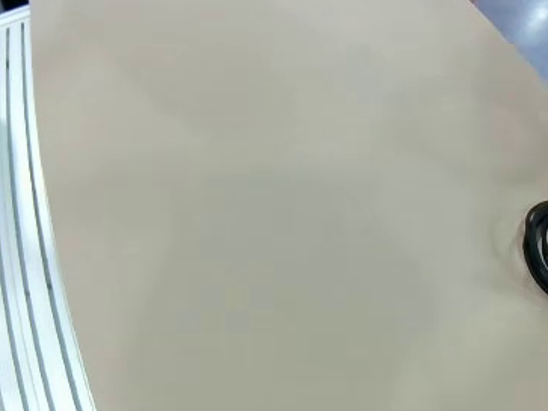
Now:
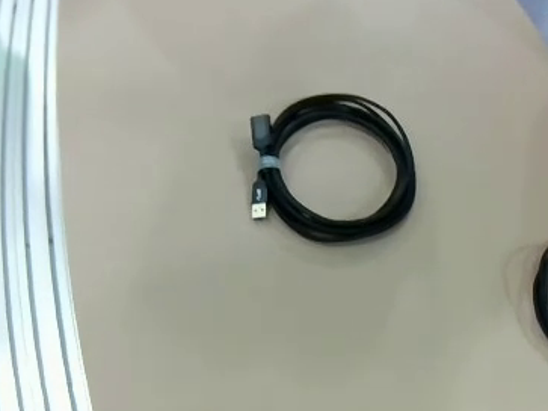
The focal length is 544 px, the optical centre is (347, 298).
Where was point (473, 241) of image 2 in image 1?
[456, 214]
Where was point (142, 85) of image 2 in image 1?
[118, 119]
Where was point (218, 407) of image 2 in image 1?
[224, 403]
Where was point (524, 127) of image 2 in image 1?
[489, 106]
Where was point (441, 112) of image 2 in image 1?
[406, 103]
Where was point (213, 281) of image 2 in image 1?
[206, 285]
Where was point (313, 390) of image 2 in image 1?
[318, 375]
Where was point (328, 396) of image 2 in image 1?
[334, 379]
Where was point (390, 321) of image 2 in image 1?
[385, 299]
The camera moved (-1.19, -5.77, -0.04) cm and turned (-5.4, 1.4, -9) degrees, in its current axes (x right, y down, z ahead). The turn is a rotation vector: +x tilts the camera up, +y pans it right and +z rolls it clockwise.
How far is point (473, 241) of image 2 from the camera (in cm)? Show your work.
In image 1: (456, 214)
Lens distortion: small
Corrected for the turn = (456, 214) rotated by (5.4, -1.4, 9) degrees = (460, 179)
Parallax in y = 179 − 241 = -62 px
Pixels from centre = 179 − 298 = -119 px
Depth = (focal length × move down − pixels from centre × move ahead) ÷ parallax = (544 × (-5.77) − (-119) × (-0.04)) ÷ (-62) = (-3138.88 − 4.76) ÷ (-62) = -3143.64 ÷ (-62) = 50.7 cm
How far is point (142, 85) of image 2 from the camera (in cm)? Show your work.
In image 1: (118, 119)
Lens distortion: too large to triangulate
Estimated depth ≈ 48.6 cm
